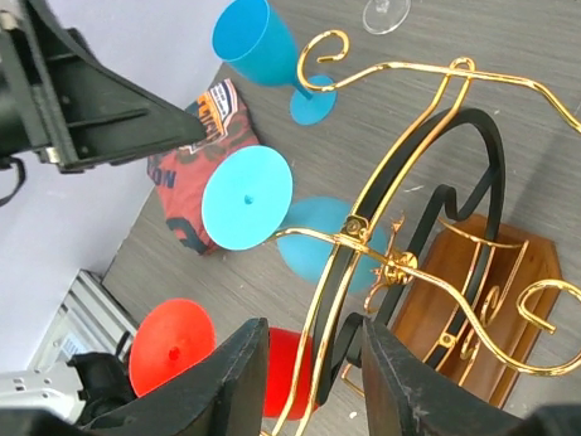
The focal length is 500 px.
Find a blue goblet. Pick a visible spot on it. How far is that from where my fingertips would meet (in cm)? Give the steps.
Where the fingertips would meet: at (313, 329), depth ~ 14.9 cm
Blue goblet: at (236, 32), depth ~ 59.1 cm
Forward = object depth - fingertip depth = 59.1 - 14.9 = 44.2 cm
Right of the fingertips ~ -9.9 cm
Down from the fingertips ~ -30.4 cm
Distance = sqrt(forward**2 + right**2 + down**2) = sqrt(44.2**2 + (-9.9)**2 + (-30.4)**2) = 54.6 cm
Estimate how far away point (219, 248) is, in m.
0.722
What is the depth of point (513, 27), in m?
0.561
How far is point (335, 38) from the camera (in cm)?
69.5
